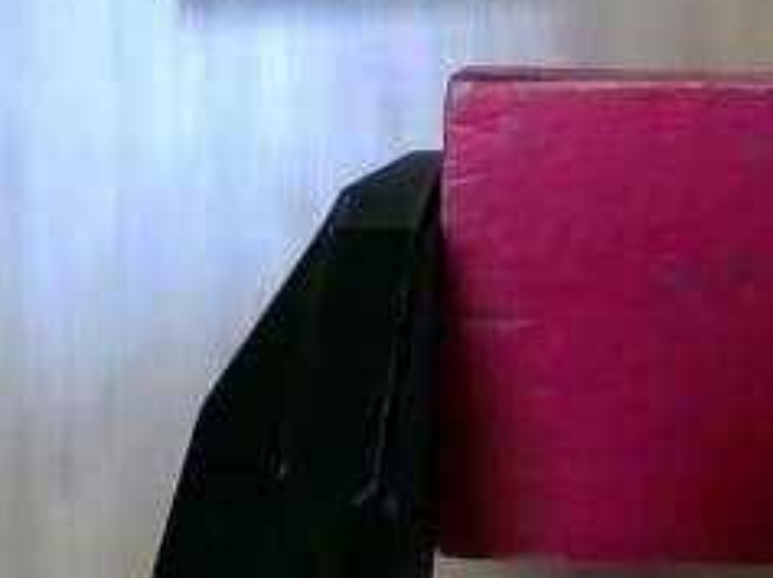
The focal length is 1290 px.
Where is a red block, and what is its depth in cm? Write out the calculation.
Location: (689, 311)
Endpoints: (654, 564), (677, 75)
Size in the image = sqrt((677 - 654)^2 + (564 - 75)^2) = 490 px
Actual size ≈ 4.3 cm
Distance from the camera = focal length * actual size / size in the image = 1290 * 4.3 / 490 = 11.3 cm
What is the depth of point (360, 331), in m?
0.095
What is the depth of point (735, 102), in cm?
11.2
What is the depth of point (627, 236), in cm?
11.1
